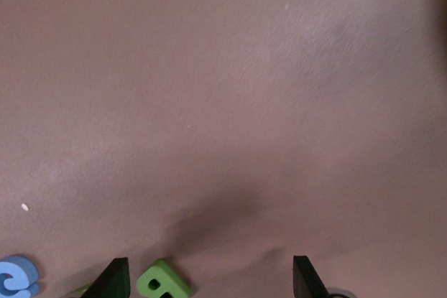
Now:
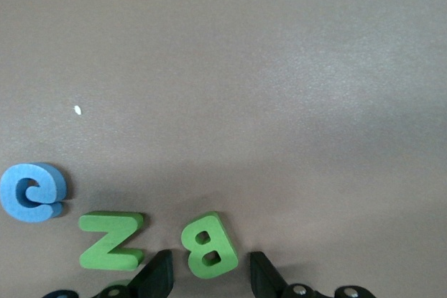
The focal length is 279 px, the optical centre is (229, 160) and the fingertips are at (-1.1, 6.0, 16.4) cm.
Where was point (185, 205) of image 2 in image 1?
[139, 262]
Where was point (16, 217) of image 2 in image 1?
out of view
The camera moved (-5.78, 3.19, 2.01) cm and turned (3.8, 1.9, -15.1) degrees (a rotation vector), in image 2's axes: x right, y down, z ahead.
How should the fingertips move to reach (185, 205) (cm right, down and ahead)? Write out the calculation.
In image 1: (139, 262)
Lens distortion: small
With the camera's turn undone = (139, 262) rotated by (-3.8, -1.9, 15.1) degrees = (99, 255)
Parallax in x = 99 − 185 = -86 px
Pixels from centre = 99 − 229 = -130 px
Depth = (focal length × move right − pixels from centre × move ahead) / parallax = (279 × (-5.78) − (-130) × 2.01) / (-86) = (-1612.62 − (-261.3)) / (-86) = -1351.32 / (-86) = 15.7 cm
Right of the camera = (x − centre x) × depth / focal length = (185 − 229) × 15.7 / 279 = -2.5 cm
Down from the camera = (y − centre y) × depth / focal length = (205 − 160) × 15.7 / 279 = 2.5 cm
Offset = (right, down, depth) − fingertips = (-2.5, 2.5, 15.7) − (-1.1, 6.0, 16.4) = (-1.4, -3.5, -0.7) cm
If I closed now, would that point be between the fingertips? no
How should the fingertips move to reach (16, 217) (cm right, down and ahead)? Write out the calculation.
In image 1: out of view, so can't triangulate
Estimated depth ≈ 14.5 cm
Right of the camera = (x − centre x) × depth / focal length = (16 − 229) × 14.5 / 279 = -11.1 cm
Down from the camera = (y − centre y) × depth / focal length = (217 − 160) × 14.5 / 279 = 3.0 cm
Offset = (right, down, depth) − fingertips = (-11.1, 3.0, 14.5) − (-1.1, 6.0, 16.4) = (-10.0, -3.0, -1.9) cm
If I closed now, would that point be between the fingertips? no
